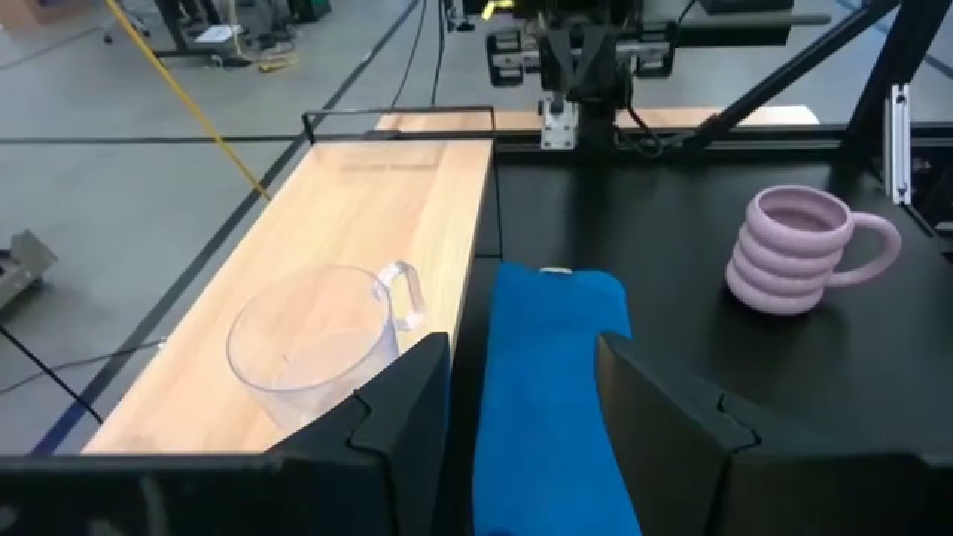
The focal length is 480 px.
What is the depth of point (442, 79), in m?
3.27
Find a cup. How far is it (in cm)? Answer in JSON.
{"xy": [313, 335], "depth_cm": 22.8}
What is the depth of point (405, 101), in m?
3.06
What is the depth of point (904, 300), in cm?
48.4
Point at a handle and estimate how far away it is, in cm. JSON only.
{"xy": [871, 222], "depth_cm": 43.1}
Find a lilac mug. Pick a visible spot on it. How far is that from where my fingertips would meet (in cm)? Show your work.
Where the fingertips would meet: at (524, 357), depth ≈ 11.0 cm
Lilac mug: at (795, 233), depth ≈ 41.7 cm
Forward = object depth − fingertip depth = 41.7 − 11.0 = 30.7 cm
Right of the fingertips ≈ 26.6 cm
Down from the fingertips ≈ -5.4 cm
Distance = √(forward² + right² + down²) = √(30.7² + 26.6² + (-5.4)²) = 41.0 cm
